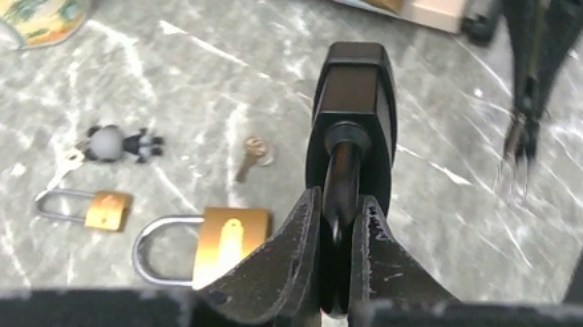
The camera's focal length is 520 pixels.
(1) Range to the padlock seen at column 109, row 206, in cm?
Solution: ~40.2 cm.
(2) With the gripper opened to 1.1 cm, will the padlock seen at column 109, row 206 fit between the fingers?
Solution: No.
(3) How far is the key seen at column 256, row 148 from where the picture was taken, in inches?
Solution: ~17.3 in.
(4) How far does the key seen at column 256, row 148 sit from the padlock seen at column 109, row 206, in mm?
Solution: ~123 mm.
